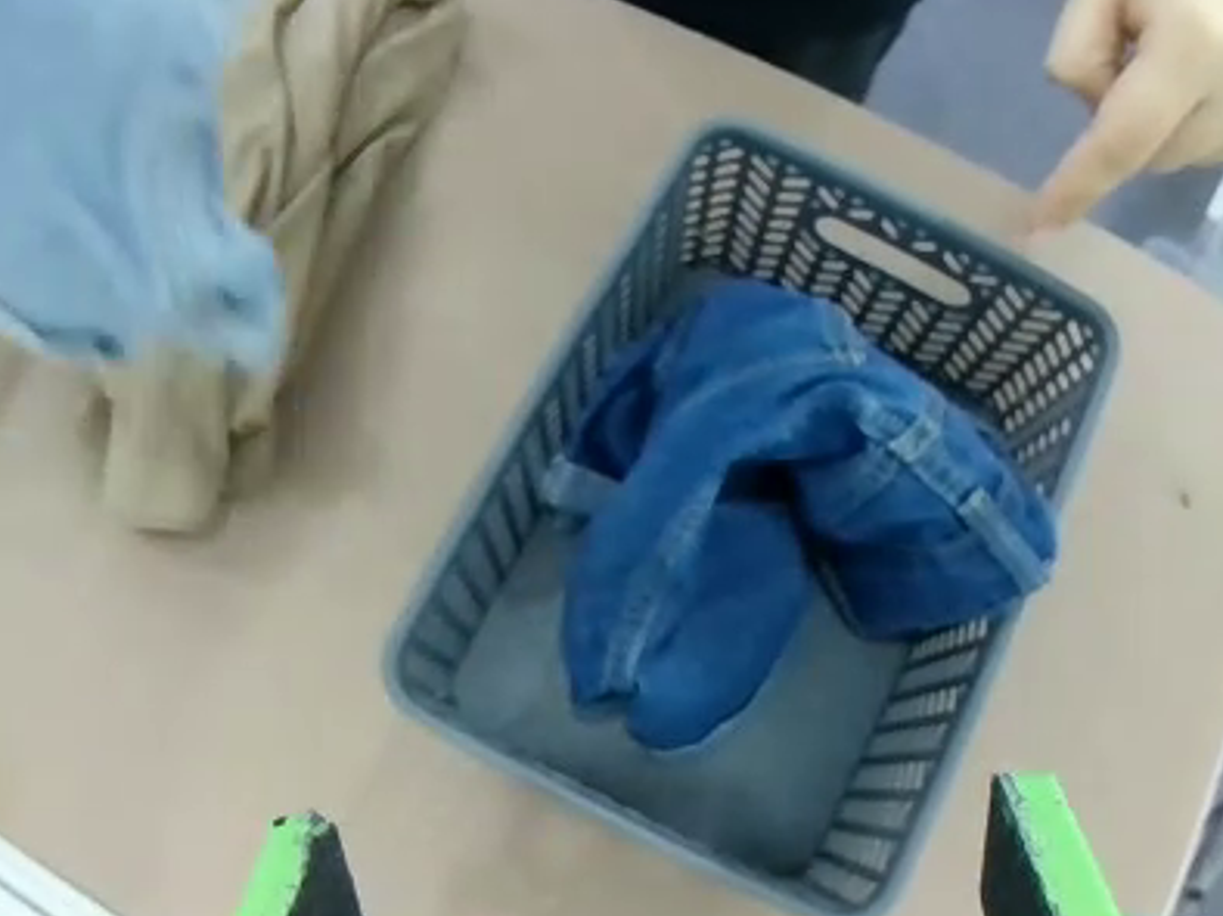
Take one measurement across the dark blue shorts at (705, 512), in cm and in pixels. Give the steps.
Physical span ≈ 17.5 cm
Opposite edges: (564, 573), (960, 404)
Span in the image = √((960 - 564)² + (573 - 404)²) = 431 px
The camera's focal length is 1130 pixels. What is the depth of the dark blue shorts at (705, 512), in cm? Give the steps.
Distance from the camera = focal length · physical span / span in the image = 1130 · 17.5 / 431 = 45.9 cm
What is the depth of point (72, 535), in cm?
53.1
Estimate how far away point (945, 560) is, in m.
0.45
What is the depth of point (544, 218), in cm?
60.8
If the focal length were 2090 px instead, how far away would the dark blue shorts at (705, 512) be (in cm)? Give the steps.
Distance from the camera = focal length · physical span / span in the image = 2090 · 17.5 / 431 = 84.9 cm
